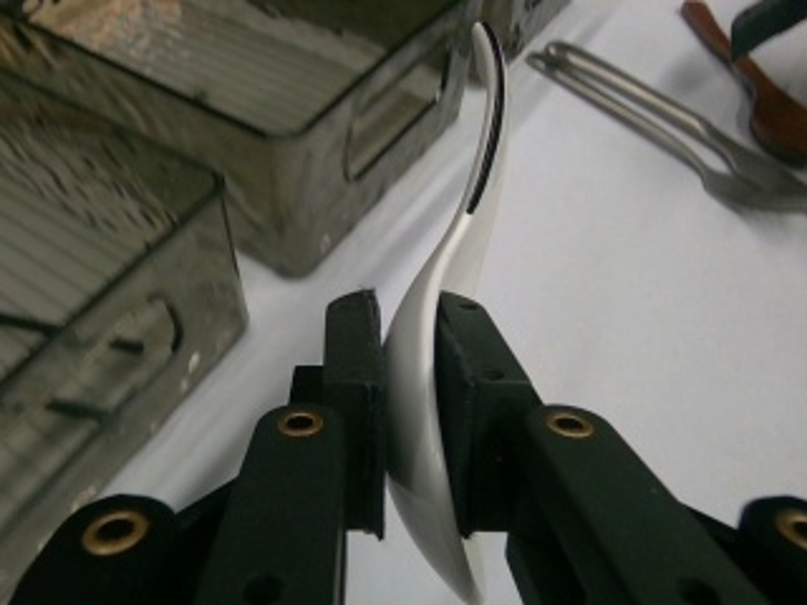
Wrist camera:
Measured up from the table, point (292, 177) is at 57 mm.
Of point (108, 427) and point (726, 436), point (108, 427) is higher.
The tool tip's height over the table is 93 mm.
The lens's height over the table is 190 mm.
